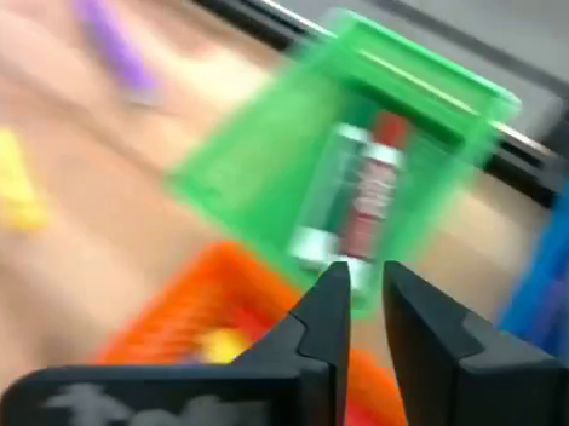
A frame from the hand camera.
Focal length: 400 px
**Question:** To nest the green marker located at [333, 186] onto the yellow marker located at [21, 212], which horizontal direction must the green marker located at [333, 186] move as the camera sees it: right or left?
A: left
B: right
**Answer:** A: left

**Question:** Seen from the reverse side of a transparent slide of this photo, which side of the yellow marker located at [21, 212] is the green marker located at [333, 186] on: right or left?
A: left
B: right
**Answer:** A: left

